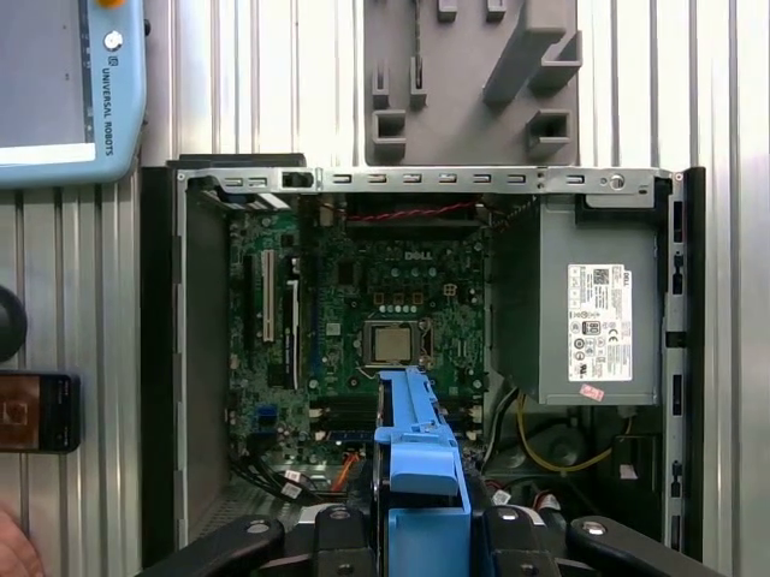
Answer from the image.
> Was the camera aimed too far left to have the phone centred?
No.
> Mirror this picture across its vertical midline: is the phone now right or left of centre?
Right.
